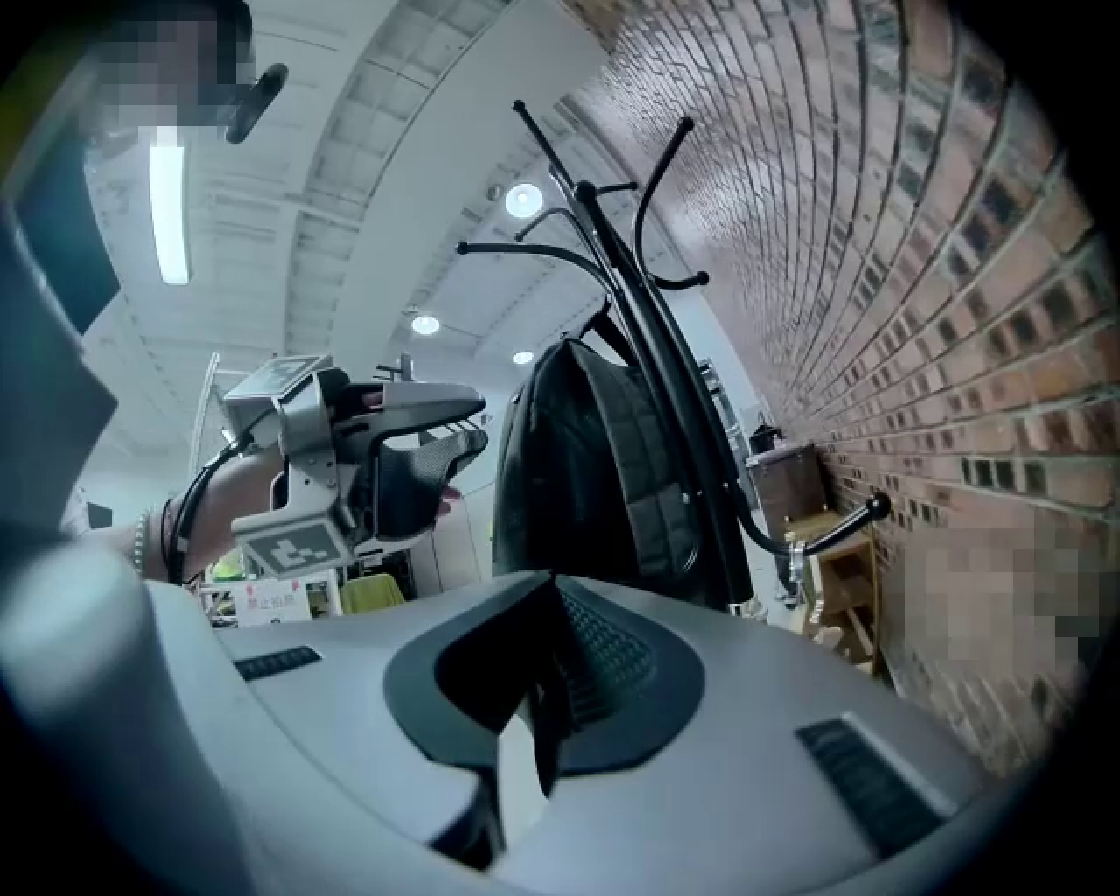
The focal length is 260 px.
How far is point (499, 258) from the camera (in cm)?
413.0
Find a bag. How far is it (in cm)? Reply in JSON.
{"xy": [588, 499], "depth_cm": 23.3}
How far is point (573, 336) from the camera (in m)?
0.297
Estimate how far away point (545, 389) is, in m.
0.247
